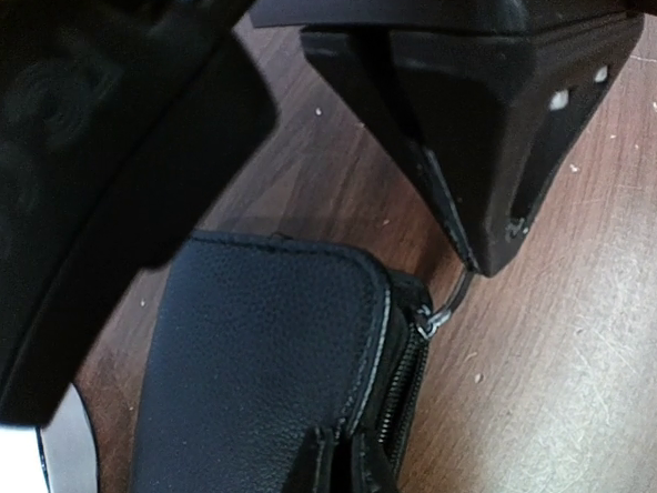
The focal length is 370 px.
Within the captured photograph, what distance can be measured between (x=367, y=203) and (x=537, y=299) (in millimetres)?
77

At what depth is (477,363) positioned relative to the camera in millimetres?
123

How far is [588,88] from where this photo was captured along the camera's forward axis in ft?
0.217

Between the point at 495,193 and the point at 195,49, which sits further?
the point at 495,193

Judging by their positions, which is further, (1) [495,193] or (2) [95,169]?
(1) [495,193]

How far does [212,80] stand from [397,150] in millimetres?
59

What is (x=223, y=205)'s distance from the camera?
0.175 metres

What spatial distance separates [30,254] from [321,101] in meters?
0.172

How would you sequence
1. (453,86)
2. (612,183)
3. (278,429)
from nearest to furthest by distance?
(453,86)
(278,429)
(612,183)

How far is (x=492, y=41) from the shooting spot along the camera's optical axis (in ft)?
0.115

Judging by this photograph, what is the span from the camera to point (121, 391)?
0.543 feet

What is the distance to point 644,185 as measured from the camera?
0.117 meters

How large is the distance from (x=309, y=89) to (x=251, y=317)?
0.404ft

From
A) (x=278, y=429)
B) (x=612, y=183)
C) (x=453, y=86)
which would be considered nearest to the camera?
(x=453, y=86)

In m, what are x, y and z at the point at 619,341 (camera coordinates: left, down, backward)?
(-0.108, 0.035, -0.107)

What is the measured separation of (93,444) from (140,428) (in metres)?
0.073

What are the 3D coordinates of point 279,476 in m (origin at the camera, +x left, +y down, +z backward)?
(0.015, 0.066, -0.093)

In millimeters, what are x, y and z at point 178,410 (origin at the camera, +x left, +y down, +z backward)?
(54, 58, -118)

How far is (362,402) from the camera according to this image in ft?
0.290

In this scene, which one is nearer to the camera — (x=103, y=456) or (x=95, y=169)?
(x=95, y=169)

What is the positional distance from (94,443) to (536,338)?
225 millimetres

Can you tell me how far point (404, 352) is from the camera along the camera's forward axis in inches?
3.90

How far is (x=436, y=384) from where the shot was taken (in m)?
0.125
